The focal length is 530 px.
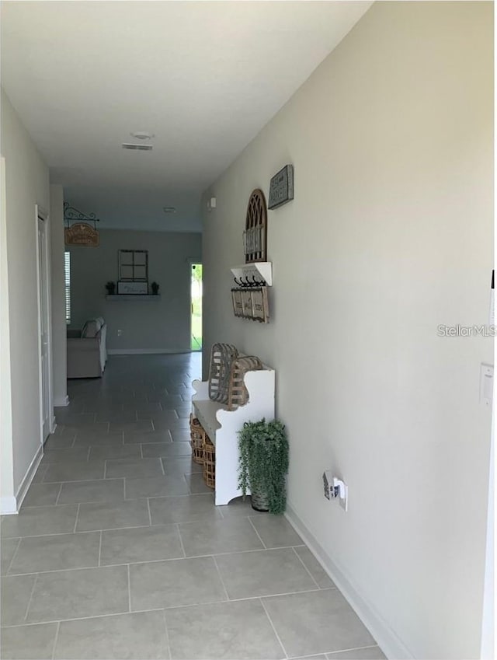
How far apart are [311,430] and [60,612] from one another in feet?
4.80

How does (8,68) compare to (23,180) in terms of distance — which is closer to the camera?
(8,68)

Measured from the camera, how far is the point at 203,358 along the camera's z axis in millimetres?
6480

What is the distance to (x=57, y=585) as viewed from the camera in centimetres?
249

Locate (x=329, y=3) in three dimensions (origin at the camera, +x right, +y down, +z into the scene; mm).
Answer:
(323, -1298, 2102)

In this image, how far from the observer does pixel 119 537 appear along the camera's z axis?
9.76ft

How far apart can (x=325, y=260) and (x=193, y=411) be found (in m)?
2.40

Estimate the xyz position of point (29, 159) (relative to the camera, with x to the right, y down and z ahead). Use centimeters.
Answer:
(-164, -128, 397)

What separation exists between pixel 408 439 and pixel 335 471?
2.38 feet

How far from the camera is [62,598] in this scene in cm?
239

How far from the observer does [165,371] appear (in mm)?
8773

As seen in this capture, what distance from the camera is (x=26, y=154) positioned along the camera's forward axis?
3.84 meters

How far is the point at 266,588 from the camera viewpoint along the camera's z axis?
2482 millimetres

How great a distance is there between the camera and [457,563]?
1627mm

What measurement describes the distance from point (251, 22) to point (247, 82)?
0.67 metres

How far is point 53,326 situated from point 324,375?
428cm

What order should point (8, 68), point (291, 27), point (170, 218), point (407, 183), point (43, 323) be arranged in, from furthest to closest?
1. point (170, 218)
2. point (43, 323)
3. point (8, 68)
4. point (291, 27)
5. point (407, 183)

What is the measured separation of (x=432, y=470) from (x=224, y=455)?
5.92 feet

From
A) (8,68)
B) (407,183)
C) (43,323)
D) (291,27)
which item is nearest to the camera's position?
(407,183)

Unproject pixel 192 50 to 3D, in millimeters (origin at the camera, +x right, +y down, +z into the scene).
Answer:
(-266, -1340, 2531)

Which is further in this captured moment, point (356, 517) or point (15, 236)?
point (15, 236)

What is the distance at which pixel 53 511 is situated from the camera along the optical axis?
3.30 metres

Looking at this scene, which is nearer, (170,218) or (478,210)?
(478,210)
